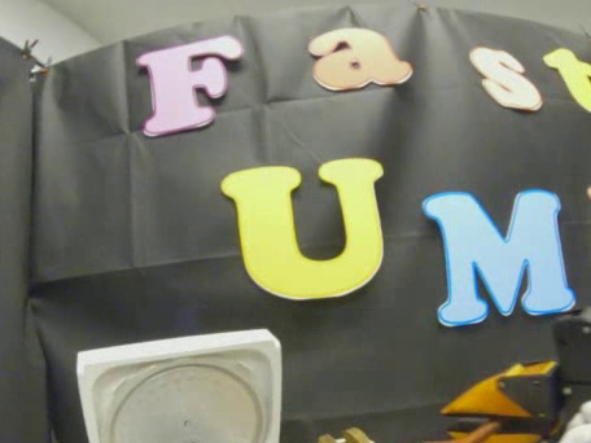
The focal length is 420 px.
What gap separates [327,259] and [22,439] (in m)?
0.853

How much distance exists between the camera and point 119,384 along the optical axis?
1.326 ft

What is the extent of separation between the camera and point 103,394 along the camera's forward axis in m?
0.393

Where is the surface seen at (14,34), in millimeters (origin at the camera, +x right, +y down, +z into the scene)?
(-1320, -1275, 1636)

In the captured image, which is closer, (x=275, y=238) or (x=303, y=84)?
(x=275, y=238)

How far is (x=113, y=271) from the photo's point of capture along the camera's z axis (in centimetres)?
90.7

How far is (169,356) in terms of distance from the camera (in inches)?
16.67

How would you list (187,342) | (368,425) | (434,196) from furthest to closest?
(434,196), (368,425), (187,342)

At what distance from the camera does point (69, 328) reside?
33.86 inches

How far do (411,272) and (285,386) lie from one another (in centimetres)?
39.3

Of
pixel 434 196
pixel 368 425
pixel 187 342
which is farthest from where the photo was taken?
pixel 434 196

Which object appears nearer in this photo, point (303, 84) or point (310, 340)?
point (310, 340)

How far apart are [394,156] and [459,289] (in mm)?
366

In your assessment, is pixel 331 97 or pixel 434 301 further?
pixel 331 97

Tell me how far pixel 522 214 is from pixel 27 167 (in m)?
1.288

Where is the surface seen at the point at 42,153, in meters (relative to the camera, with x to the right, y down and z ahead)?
(-0.699, -0.267, 1.027)

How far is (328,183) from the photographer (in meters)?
0.952

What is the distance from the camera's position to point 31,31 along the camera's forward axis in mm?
1792

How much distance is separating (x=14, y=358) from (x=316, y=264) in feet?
2.420

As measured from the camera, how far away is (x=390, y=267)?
0.877 m

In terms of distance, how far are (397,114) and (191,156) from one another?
1.710 feet

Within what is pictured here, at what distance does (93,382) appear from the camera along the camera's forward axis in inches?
15.20

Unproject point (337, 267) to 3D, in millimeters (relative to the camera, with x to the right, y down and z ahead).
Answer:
(91, 108, 879)
